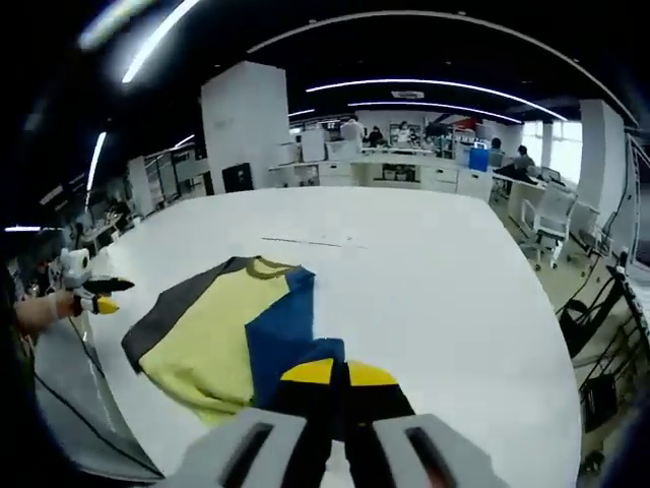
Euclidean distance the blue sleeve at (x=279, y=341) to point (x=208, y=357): 12.2 centimetres.
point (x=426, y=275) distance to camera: 38.7 centimetres.
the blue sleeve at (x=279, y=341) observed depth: 24.8 centimetres.
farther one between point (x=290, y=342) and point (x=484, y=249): Point (x=484, y=249).
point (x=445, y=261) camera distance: 42.0 centimetres.
